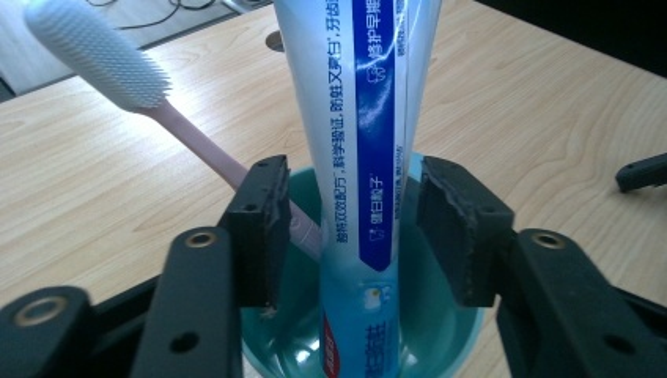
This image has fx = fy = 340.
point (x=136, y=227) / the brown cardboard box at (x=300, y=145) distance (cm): not in frame
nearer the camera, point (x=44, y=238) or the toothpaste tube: toothpaste tube
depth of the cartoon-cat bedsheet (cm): not in view
